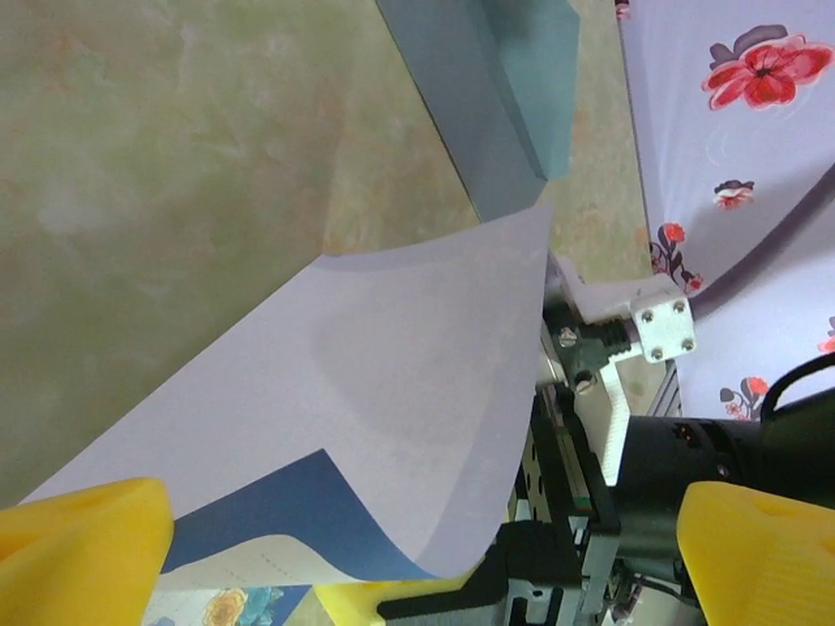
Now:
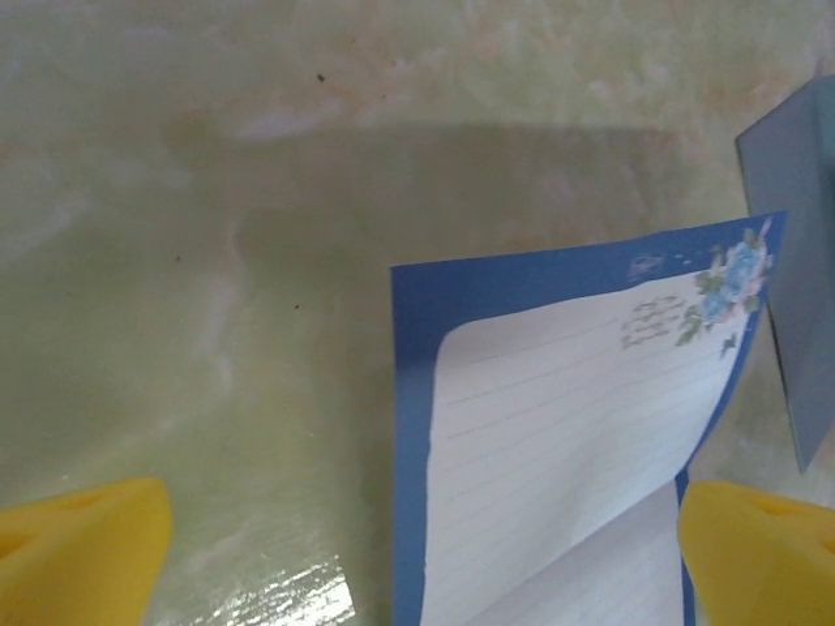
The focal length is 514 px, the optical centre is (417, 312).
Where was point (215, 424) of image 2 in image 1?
out of view
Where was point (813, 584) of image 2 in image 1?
on the gripper
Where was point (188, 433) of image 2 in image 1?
out of view
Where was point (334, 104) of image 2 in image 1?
out of view
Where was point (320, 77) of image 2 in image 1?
out of view
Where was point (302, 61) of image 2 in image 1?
out of view
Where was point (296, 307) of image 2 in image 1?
out of view
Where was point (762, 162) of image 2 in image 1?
out of view
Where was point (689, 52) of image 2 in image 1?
out of view
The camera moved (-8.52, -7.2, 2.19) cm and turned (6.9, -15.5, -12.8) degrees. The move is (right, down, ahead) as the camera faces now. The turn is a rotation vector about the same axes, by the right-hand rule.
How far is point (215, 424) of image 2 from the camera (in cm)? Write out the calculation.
In image 1: out of view, so can't triangulate
Estimated depth ≈ 11.9 cm
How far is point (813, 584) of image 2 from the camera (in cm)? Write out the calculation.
In image 1: it moves with the camera, so can't triangulate
Estimated depth ≈ 6.4 cm
